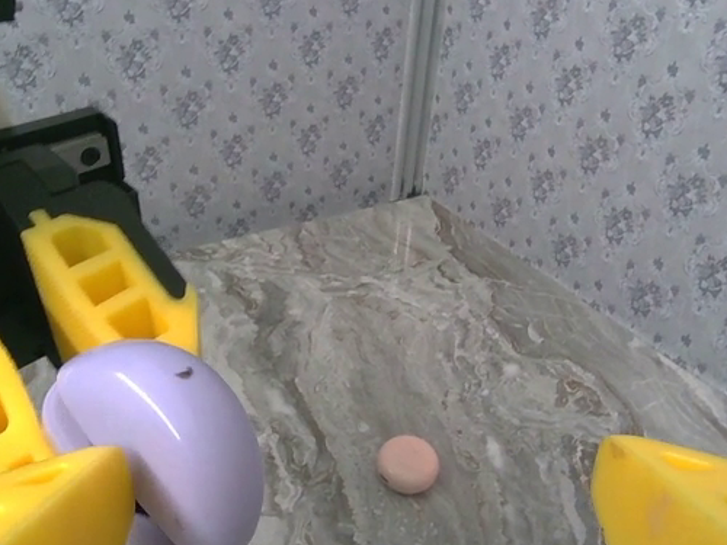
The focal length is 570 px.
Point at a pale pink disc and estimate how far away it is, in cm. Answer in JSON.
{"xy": [409, 465], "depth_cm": 44.5}
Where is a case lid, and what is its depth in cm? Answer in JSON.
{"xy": [157, 449], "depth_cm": 9.3}
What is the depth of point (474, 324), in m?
0.636
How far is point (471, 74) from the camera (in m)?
0.801
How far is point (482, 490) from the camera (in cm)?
45.3
